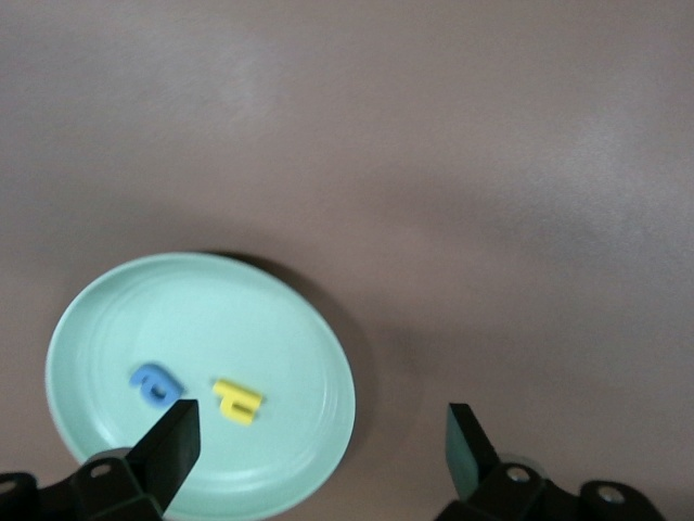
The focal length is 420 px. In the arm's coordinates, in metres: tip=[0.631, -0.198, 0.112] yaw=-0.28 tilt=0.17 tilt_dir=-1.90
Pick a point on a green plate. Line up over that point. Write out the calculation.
Green plate: pixel (315, 358)
Spot straight below the gripper: (336, 312)
Gap right in the picture ~ -0.014 m
Gap up in the picture ~ -0.030 m
Picture right, in the arm's axes = (cos(yaw), sin(yaw)) = (cos(-0.28), sin(-0.28)) = (0.961, -0.276)
Picture up, in the arm's axes = (-sin(yaw), cos(yaw)) = (0.276, 0.961)
Move = gap right * picture right + gap up * picture up = -0.014 * (0.961, -0.276) + (-0.030) * (0.276, 0.961) = (-0.022, -0.025) m
Target = tip + move = (0.631, -0.198) + (-0.022, -0.025) = (0.609, -0.223) m
Distance to move = sqrt((-0.022)**2 + (-0.025)**2) = 0.033 m
Lined up before the move (within 0.02 m)? 0.033 >= 0.02, so no
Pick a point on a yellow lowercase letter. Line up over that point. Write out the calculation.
Yellow lowercase letter: pixel (238, 403)
Spot straight below the gripper: (336, 312)
Gap right in the picture ~ -0.070 m
Gap up in the picture ~ -0.066 m
Picture right, in the arm's axes = (cos(yaw), sin(yaw)) = (cos(-0.28), sin(-0.28)) = (0.961, -0.276)
Picture up, in the arm's axes = (-sin(yaw), cos(yaw)) = (0.276, 0.961)
Move = gap right * picture right + gap up * picture up = -0.070 * (0.961, -0.276) + (-0.066) * (0.276, 0.961) = (-0.085, -0.044) m
Target = tip + move = (0.631, -0.198) + (-0.085, -0.044) = (0.546, -0.242) m
Distance to move = sqrt((-0.085)**2 + (-0.044)**2) = 0.096 m
Lined up before the move (within 0.02 m)? 0.096 >= 0.02, so no
